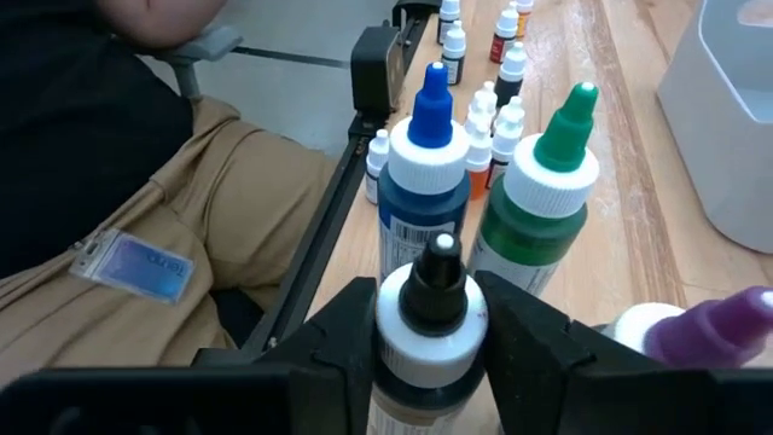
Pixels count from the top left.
<question>For my lab report, what is the width of the blue badge?</question>
<answer>around 5.9 centimeters</answer>
<question>Straight-line distance, the black-tipped bottle at [431, 307] to the blue-capped bottle at [425, 181]?</question>
<answer>around 5.5 centimeters</answer>
